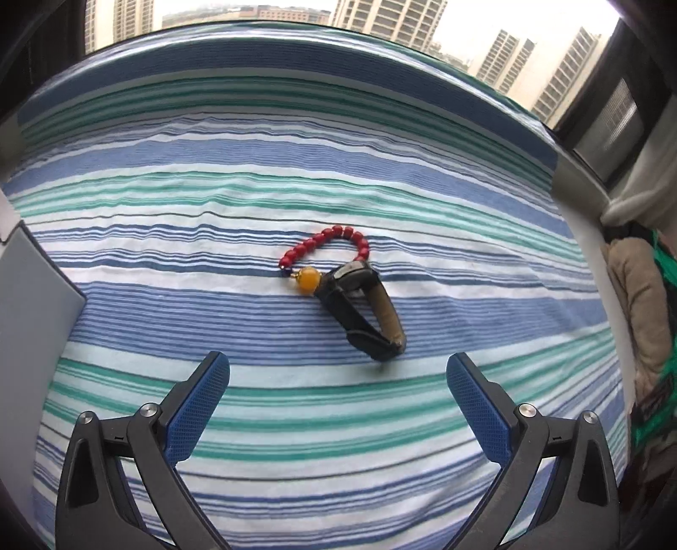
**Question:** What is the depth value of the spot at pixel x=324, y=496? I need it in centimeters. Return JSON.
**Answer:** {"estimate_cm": 12.3}

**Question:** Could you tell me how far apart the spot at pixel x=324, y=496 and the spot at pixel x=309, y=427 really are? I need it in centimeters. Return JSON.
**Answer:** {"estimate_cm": 5.0}

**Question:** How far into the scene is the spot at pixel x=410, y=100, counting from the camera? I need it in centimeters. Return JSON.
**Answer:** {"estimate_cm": 32.6}

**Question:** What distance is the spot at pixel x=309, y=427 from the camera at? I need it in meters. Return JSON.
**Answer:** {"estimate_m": 0.145}

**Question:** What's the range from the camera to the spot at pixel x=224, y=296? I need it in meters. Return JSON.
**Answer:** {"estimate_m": 0.173}

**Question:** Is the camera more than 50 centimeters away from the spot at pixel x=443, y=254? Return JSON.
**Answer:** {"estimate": false}

